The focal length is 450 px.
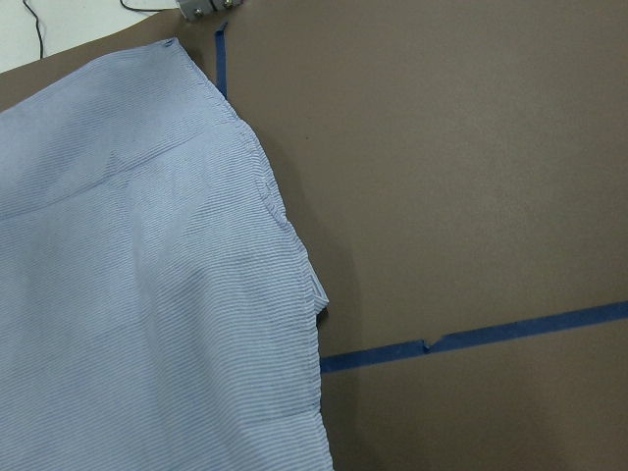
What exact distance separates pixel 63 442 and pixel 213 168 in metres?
0.226

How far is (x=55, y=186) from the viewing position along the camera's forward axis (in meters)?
0.426

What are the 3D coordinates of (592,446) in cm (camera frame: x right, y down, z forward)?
(14.9, 11.5, 24.3)

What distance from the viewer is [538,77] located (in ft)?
1.144

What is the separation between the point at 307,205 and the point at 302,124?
0.080m

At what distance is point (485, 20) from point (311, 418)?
1.137ft

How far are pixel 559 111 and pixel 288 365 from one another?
10.42 inches

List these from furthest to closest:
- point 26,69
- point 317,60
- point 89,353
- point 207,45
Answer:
point 26,69, point 207,45, point 317,60, point 89,353

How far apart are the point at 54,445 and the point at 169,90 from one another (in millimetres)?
307

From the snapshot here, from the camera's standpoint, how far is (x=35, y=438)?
32.2cm

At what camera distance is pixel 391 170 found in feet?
1.139

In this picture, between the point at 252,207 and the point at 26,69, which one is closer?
the point at 252,207

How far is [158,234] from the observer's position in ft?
1.178

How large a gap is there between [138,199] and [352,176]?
0.183m

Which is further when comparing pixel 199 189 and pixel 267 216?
pixel 199 189

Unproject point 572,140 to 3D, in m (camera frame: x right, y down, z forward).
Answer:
(0.182, -0.066, 0.320)

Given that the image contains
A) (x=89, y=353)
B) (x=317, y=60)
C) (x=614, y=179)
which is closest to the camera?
(x=614, y=179)

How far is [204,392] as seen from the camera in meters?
0.293

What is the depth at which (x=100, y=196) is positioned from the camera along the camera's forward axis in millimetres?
403

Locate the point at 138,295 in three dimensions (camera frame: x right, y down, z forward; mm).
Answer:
(-135, 47, 348)

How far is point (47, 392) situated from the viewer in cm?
33.6

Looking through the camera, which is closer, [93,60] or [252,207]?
[252,207]

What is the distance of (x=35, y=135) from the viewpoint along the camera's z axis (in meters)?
0.445
